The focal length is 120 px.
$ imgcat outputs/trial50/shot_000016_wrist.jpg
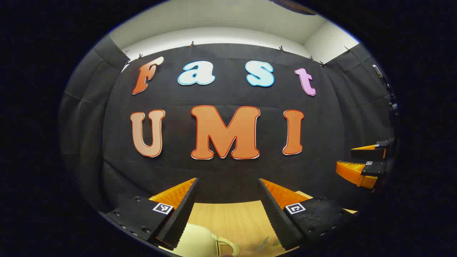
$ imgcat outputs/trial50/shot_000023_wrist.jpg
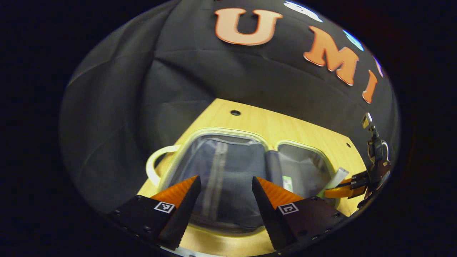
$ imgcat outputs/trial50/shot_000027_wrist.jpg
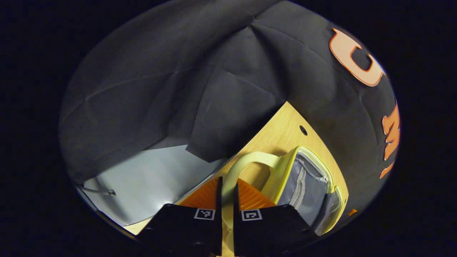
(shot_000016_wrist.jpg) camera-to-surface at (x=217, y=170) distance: 57.9 centimeters
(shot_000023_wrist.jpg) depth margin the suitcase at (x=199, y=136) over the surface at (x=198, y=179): 17.1 centimeters
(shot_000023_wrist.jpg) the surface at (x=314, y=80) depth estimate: 40.8 centimeters
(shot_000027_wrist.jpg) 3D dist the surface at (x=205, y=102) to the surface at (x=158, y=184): 69.6 centimeters
